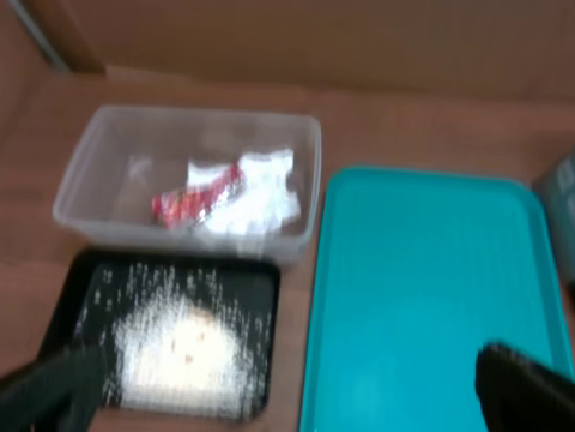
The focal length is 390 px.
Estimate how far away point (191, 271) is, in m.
0.518
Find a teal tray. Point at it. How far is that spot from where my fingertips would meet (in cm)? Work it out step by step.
Where the fingertips would meet: pixel (288, 355), depth ≈ 9.5 cm
Teal tray: pixel (436, 277), depth ≈ 50.4 cm
Ahead = object depth - fingertip depth = 50.4 - 9.5 = 40.9 cm
Right of the fingertips ≈ 18.8 cm
Down from the fingertips ≈ 4.4 cm
Straight-line distance = sqrt(ahead^2 + right^2 + down^2) = sqrt(40.9^2 + 18.8^2 + 4.4^2) = 45.2 cm
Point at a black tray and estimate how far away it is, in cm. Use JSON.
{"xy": [101, 299], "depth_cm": 50.3}
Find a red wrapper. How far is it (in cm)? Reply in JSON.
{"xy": [183, 208], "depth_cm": 53.3}
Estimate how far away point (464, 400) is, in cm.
43.2
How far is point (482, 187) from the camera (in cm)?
56.5
